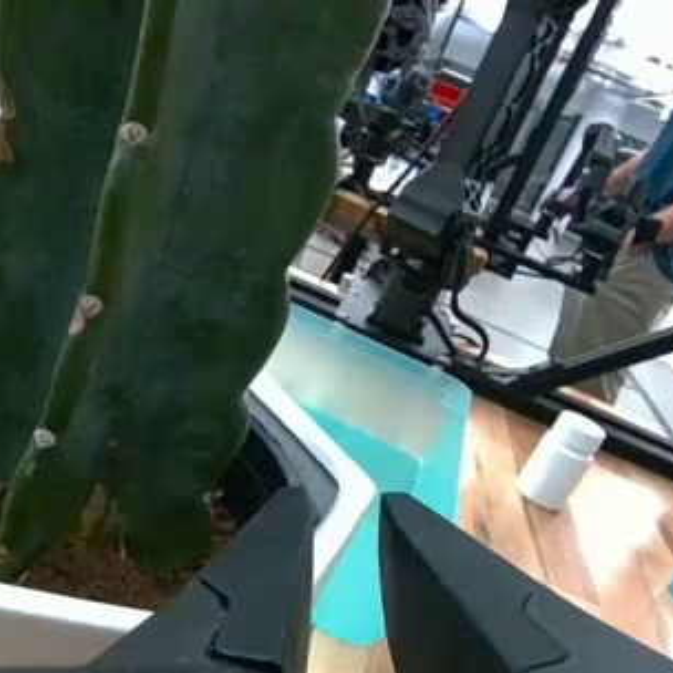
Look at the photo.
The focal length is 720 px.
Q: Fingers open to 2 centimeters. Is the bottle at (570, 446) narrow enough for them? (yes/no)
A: No.
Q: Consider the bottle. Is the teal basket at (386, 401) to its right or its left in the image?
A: Left.
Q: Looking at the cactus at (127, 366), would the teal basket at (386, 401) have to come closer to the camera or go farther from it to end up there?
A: Closer.
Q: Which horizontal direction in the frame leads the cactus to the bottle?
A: Right.
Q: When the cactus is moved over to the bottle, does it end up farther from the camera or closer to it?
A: Farther.
